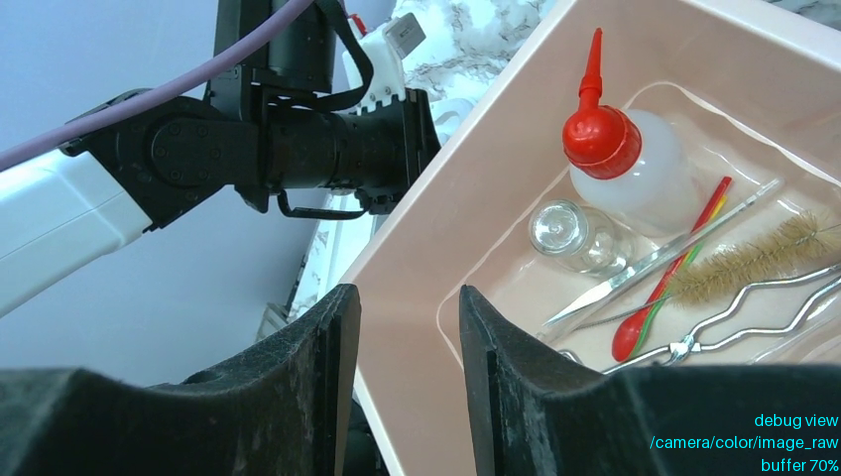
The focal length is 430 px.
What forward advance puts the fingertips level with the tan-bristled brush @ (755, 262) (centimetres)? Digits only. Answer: 8.1
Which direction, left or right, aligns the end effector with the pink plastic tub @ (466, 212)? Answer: right
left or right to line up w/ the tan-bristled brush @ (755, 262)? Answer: right
